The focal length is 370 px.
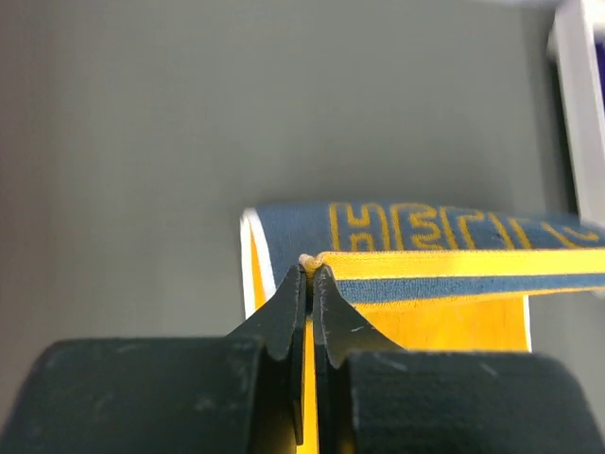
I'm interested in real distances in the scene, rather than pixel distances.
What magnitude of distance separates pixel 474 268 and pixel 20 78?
0.937ft

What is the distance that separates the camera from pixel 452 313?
11.47 inches

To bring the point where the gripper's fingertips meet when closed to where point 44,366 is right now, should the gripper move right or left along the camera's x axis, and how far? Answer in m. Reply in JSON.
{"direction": "left", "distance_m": 0.025}

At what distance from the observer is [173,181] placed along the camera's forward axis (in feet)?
0.83

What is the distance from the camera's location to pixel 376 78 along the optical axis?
12.01 inches

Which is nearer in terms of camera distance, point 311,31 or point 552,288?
point 552,288

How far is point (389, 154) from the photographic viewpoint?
30.4 cm

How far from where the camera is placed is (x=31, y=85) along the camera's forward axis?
0.23 m

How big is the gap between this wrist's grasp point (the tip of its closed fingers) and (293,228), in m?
0.05

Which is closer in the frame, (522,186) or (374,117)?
(374,117)

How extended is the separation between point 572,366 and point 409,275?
1.002 ft

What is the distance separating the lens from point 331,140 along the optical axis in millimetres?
289

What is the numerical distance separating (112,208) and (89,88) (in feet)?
0.27

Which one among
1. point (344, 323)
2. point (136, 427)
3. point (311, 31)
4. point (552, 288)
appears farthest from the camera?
point (311, 31)

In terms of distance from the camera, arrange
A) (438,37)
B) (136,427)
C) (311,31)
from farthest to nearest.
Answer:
(438,37) > (311,31) > (136,427)

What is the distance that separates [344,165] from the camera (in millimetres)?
291

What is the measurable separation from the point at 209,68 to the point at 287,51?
2.46 inches

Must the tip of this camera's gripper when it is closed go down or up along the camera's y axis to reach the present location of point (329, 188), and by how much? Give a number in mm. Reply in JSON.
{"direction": "up", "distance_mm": 49}

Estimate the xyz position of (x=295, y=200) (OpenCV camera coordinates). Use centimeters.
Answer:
(-0.9, -2.0, 27.8)

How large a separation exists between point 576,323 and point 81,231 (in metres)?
0.43

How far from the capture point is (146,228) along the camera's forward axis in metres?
0.25

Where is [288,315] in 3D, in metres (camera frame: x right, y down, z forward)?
(-0.005, 0.022, 0.092)

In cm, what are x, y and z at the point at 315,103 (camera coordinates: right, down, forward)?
(0.6, -9.7, 28.8)

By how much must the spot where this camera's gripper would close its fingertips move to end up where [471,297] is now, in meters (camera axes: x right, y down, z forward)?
(0.073, 0.012, 0.016)

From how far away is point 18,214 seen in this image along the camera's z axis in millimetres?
225

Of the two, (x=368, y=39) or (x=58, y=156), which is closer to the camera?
(x=58, y=156)

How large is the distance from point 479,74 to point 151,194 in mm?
303
